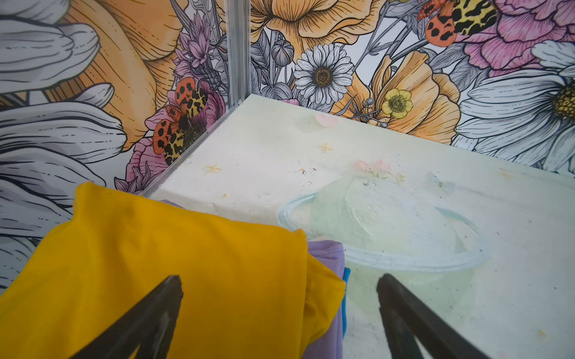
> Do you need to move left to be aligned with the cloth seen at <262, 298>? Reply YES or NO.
YES
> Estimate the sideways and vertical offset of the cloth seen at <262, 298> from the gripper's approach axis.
left: 10 millimeters; down: 38 millimeters
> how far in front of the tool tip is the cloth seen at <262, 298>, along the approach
21 millimeters
